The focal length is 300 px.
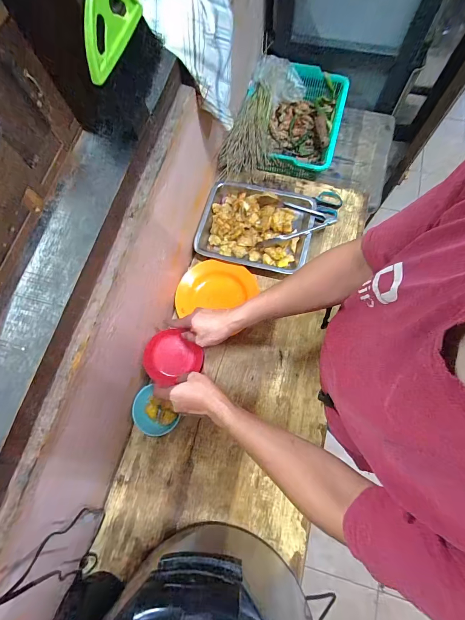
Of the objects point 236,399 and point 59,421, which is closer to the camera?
point 59,421

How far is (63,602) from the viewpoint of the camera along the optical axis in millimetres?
571

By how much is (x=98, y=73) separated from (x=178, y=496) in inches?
30.13

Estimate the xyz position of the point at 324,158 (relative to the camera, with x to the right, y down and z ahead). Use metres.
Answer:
(0.288, -0.472, 0.915)

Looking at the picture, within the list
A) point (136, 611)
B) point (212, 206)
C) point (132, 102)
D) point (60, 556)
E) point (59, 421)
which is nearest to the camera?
point (136, 611)

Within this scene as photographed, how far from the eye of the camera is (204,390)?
1.689 ft

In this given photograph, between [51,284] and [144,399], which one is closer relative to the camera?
[51,284]

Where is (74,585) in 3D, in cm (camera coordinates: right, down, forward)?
(-31.7, 55.3, 60.4)

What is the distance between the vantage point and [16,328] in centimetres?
40.5

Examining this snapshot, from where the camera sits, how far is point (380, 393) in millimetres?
314

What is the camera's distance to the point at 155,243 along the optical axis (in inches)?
23.69

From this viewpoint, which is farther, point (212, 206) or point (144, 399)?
point (212, 206)

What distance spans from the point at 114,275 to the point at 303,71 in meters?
1.004

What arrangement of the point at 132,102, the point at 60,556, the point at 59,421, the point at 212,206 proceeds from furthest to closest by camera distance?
the point at 212,206, the point at 60,556, the point at 132,102, the point at 59,421

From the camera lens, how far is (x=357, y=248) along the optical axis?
453 millimetres

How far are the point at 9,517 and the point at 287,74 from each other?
4.220ft

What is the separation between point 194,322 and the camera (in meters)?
0.554

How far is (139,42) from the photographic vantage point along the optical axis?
1.319 feet

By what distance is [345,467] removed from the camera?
40.5 cm

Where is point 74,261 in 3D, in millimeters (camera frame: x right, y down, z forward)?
(-228, -70, 428)

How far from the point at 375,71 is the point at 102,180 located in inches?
41.41

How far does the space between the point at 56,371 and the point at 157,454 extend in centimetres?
37.7

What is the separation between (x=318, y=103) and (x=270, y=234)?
1.985 feet
